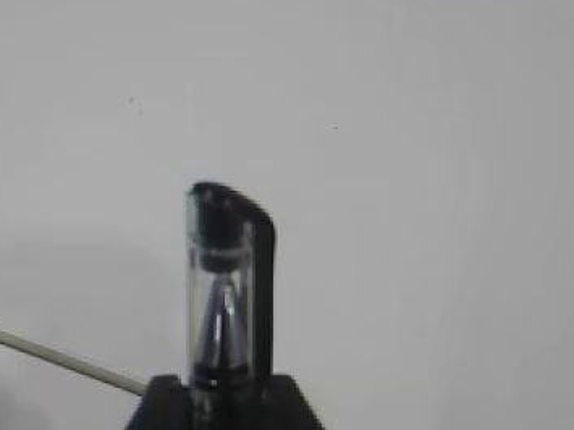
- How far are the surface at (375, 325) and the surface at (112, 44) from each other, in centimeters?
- 24 centimeters
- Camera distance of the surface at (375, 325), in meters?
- 0.37 meters
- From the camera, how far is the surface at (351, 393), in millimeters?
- 348 millimeters
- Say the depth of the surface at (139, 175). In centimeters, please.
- 41 centimeters
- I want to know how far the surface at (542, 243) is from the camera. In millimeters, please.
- 422 millimeters
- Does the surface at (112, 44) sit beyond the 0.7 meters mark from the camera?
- No
